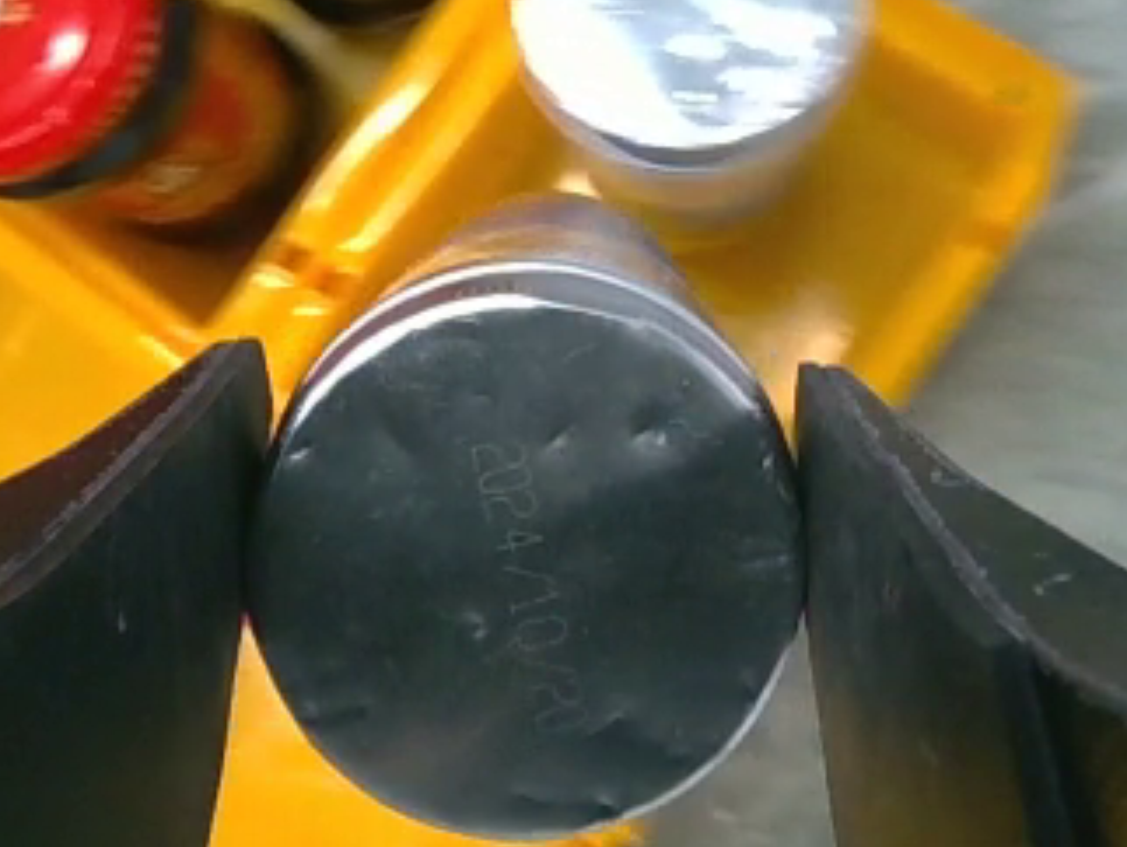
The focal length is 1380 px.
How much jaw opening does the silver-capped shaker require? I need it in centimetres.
About 5.5 cm.
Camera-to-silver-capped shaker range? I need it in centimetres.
About 13.1 cm.
